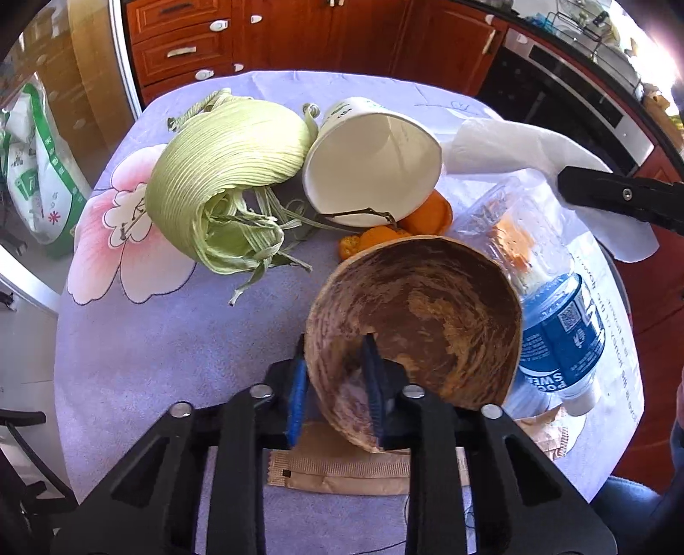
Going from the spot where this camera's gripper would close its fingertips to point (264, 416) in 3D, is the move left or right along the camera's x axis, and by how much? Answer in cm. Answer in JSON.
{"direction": "left", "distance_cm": 2.1}

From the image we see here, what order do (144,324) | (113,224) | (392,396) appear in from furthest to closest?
(113,224) → (144,324) → (392,396)

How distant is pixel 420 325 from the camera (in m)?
0.129

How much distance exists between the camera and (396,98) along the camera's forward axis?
11.23 inches

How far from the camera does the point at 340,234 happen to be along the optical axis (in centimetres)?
16.3

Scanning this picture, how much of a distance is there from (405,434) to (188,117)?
0.633 feet

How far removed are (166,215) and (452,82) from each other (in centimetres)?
116.3

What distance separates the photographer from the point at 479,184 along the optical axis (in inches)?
8.61

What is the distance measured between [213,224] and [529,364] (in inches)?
6.66

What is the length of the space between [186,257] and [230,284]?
0.036 m

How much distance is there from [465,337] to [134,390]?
0.587 ft

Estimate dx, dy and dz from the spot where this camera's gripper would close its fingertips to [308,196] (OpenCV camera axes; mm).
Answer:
(-13, -77, 4)

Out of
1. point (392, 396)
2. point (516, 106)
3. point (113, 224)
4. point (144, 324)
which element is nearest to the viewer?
point (392, 396)

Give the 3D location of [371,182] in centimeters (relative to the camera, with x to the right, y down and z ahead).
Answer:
(2.0, -5.1, 13.7)

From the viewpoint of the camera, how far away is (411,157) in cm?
12.3

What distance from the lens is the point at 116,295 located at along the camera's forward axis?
124mm

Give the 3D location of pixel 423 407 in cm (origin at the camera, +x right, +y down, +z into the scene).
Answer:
(2.6, 3.9, 6.9)

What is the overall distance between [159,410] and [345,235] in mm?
149

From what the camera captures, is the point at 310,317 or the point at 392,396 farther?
the point at 310,317

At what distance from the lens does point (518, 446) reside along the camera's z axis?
0.048 m

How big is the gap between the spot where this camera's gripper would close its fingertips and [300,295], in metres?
0.033

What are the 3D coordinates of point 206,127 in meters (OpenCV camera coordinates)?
(-0.047, -0.055, 0.076)

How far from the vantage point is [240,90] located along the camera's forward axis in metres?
0.251

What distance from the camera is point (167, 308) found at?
127 mm

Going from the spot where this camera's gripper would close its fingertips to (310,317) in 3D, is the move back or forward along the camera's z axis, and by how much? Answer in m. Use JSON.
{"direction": "back", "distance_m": 0.031}

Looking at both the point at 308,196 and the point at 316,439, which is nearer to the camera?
the point at 316,439

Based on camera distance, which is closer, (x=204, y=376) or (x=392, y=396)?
(x=392, y=396)
